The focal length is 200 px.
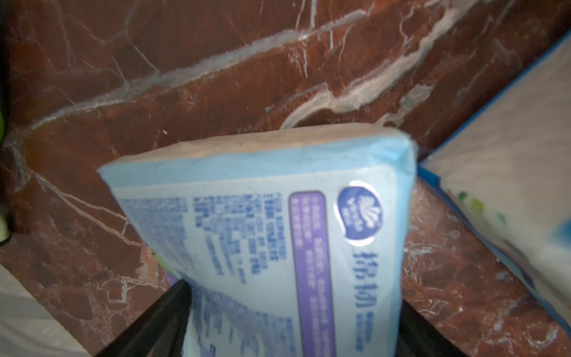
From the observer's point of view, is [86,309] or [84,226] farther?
[86,309]

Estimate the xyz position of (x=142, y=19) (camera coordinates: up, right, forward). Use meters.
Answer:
(0.075, -0.072, 0.102)

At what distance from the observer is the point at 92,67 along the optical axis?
0.113m

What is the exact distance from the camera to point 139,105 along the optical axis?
0.378 ft

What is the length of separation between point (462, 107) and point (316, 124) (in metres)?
0.067

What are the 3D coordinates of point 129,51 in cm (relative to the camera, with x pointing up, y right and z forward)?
(6.3, -8.3, 10.7)

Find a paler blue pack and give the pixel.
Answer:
[263, 200]

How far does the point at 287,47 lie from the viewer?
0.096m

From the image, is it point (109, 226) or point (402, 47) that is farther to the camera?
point (109, 226)

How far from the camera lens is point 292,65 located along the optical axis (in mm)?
98

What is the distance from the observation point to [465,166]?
0.240ft

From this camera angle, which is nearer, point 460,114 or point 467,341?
point 460,114

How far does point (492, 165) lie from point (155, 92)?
0.499 feet

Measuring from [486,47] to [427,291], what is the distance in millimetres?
123

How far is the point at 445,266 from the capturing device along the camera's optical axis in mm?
116

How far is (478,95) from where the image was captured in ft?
0.296

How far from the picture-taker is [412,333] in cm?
6.5

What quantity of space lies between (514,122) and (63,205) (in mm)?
255
